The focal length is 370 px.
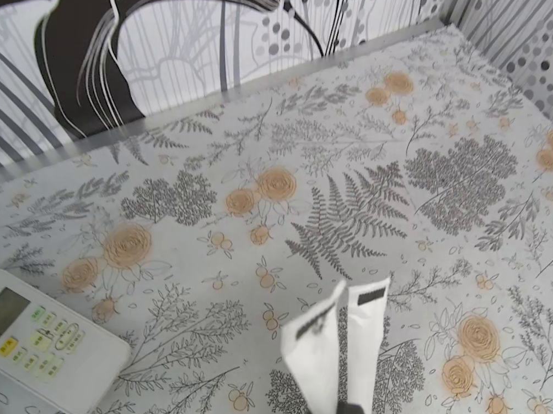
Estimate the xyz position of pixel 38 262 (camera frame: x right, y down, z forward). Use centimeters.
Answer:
(-19.8, 4.4, 34.8)

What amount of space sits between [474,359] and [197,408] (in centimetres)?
23.2

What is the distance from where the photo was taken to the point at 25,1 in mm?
324

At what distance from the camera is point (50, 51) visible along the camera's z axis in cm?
35.8

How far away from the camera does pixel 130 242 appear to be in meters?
0.356

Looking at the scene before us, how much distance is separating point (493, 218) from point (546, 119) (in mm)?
178

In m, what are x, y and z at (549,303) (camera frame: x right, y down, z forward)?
(0.265, 0.088, 0.326)

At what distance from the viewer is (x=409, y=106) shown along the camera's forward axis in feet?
1.451

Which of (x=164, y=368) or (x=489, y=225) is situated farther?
(x=489, y=225)

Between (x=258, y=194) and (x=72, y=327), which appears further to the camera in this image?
(x=258, y=194)

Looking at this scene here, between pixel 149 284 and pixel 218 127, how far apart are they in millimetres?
171

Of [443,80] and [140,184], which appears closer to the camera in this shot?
[140,184]

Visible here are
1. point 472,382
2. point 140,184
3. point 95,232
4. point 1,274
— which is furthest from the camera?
point 140,184

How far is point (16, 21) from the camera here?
331mm

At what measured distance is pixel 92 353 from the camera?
296mm

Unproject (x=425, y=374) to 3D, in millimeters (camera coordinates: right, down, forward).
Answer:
(128, 133, 299)

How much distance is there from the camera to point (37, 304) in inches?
12.37

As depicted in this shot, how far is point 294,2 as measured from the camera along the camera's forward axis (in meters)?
0.428

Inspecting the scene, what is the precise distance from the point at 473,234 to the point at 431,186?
6.4cm

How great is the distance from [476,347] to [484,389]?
0.032 meters

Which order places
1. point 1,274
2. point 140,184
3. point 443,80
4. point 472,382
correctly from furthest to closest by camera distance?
1. point 443,80
2. point 140,184
3. point 1,274
4. point 472,382

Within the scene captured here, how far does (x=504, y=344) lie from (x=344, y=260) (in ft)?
0.524

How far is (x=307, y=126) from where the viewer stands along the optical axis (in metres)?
0.423
